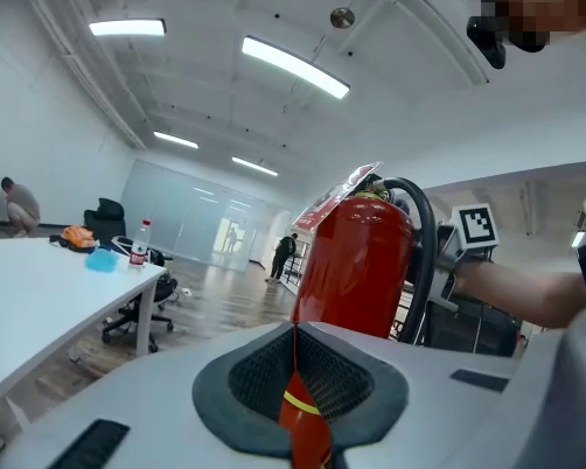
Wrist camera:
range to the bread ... not in the image
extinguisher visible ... yep
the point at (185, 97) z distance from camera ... 3.1 metres
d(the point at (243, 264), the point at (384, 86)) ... 5.3 metres
